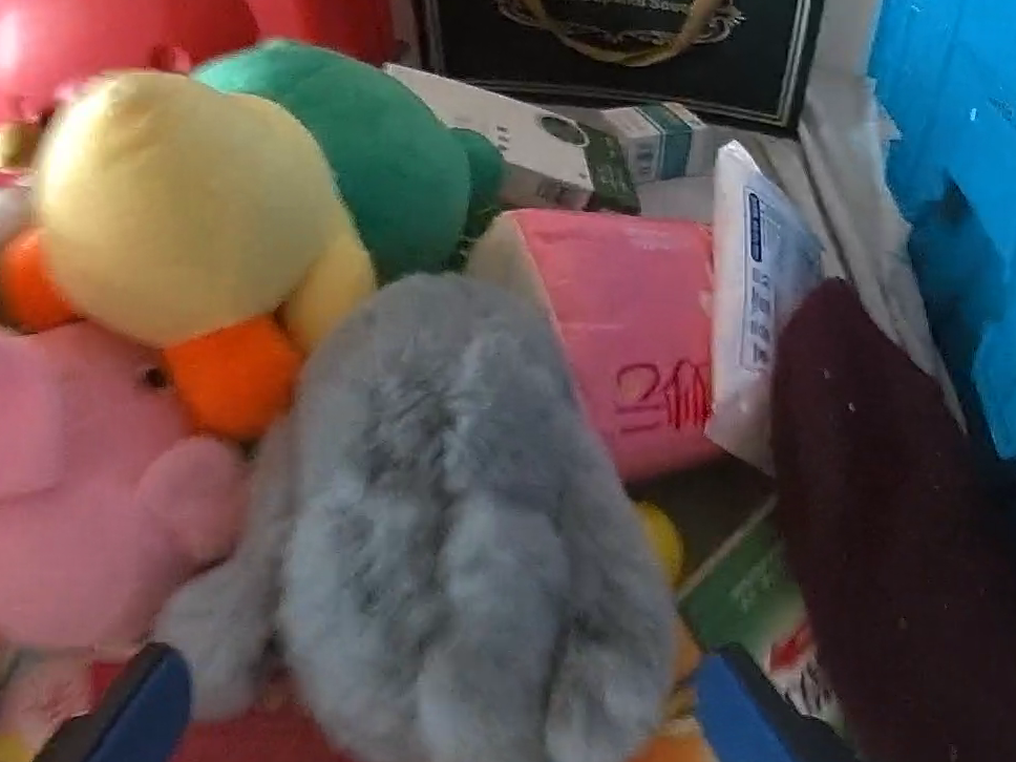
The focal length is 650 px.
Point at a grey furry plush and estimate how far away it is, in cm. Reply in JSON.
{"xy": [448, 525], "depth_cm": 12.6}
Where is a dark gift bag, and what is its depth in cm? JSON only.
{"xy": [616, 0], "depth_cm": 32.4}
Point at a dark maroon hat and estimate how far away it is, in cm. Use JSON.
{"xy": [900, 535], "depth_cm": 15.1}
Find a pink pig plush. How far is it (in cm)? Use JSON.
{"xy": [81, 472], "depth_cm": 13.9}
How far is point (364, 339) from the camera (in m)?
0.144
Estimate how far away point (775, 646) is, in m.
0.160
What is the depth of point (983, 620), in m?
0.135
